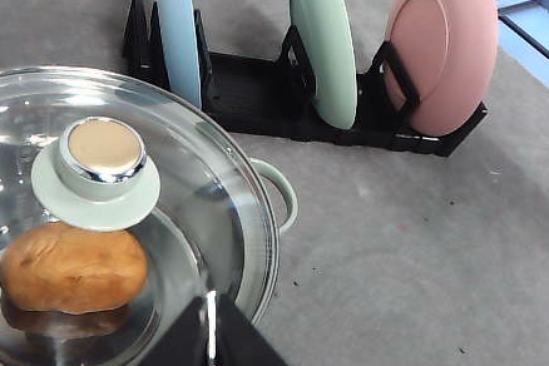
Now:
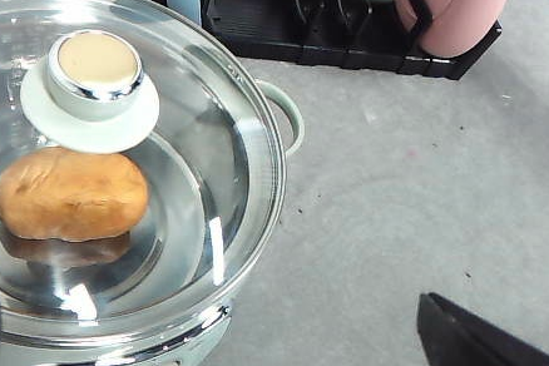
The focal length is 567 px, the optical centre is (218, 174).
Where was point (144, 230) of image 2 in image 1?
[142, 302]
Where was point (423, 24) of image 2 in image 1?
[411, 104]
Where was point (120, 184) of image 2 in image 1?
[121, 258]
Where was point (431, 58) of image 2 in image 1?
[421, 136]
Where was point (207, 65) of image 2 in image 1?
[206, 145]
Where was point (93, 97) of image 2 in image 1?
[99, 179]
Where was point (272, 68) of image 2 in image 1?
[268, 143]
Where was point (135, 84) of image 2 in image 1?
[139, 167]
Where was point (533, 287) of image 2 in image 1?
[527, 364]
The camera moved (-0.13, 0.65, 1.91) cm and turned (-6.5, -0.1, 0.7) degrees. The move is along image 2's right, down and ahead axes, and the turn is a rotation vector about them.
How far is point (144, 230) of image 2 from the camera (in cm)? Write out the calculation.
Match in image 1: (142, 302)
Lens distortion: small
Corrected for the turn = (142, 302) rotated by (6.5, 0.1, -0.7) degrees = (146, 237)
Shift in y = 237 - 230 = 7 px, too small to triangulate
Estimated depth: about 41.8 cm
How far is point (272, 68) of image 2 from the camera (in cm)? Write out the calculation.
Match in image 1: (268, 143)
Lens distortion: small
Corrected for the turn = (268, 143) rotated by (6.5, 0.1, -0.7) degrees = (269, 77)
Shift in y = 77 - 68 = 9 px, too small to triangulate
Estimated depth: about 61.0 cm
